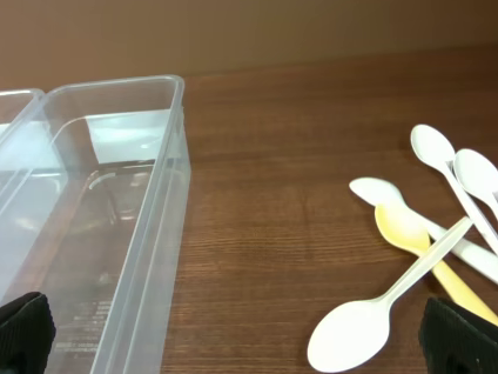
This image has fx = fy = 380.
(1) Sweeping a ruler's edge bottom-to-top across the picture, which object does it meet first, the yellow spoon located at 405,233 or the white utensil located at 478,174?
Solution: the yellow spoon
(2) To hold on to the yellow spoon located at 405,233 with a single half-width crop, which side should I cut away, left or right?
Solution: left
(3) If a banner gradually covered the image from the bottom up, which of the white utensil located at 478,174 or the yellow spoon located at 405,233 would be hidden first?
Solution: the yellow spoon
